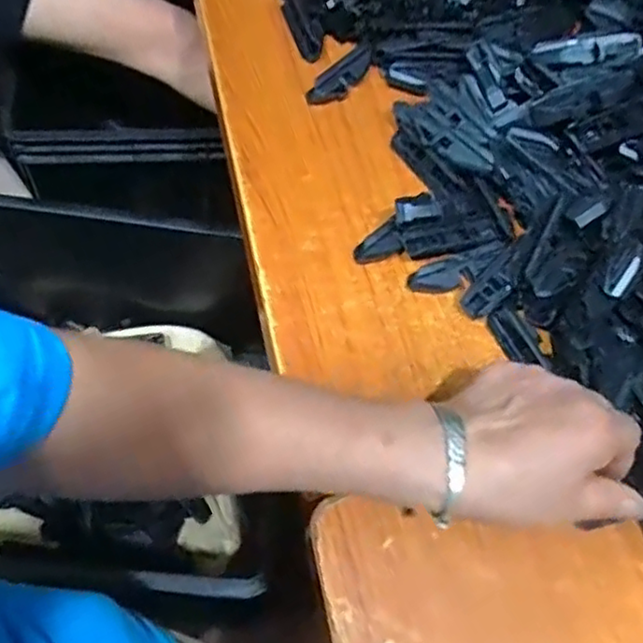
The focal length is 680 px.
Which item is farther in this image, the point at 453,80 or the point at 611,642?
the point at 453,80

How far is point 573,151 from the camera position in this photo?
47.2 centimetres

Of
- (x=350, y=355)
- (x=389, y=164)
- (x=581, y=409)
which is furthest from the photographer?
(x=389, y=164)

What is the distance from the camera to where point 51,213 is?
2.711 ft

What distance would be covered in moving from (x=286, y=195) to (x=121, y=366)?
22.9 centimetres

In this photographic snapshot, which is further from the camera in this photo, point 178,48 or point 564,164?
point 178,48

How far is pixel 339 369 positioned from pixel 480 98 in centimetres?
24.7

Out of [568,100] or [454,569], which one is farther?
[568,100]

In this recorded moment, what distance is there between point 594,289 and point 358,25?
30.3 cm

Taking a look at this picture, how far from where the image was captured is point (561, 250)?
444mm

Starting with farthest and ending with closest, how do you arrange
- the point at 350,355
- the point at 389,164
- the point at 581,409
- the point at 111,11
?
the point at 111,11, the point at 389,164, the point at 350,355, the point at 581,409

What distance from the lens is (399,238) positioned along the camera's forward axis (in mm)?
457

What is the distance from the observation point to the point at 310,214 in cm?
48.6

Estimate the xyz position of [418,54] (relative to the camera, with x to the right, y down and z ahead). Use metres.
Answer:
(0.080, -0.220, 0.559)

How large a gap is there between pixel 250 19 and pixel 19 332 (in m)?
0.407

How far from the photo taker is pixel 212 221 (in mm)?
886

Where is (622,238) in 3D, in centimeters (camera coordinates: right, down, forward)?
(18.5, -5.1, 41.7)

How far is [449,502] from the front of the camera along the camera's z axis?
1.065ft

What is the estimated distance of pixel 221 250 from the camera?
3.136 feet

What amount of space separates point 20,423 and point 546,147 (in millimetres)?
376

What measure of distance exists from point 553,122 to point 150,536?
0.691m

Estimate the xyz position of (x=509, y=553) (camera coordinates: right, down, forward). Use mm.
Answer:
(105, 129, 378)

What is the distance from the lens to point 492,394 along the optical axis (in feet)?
1.171
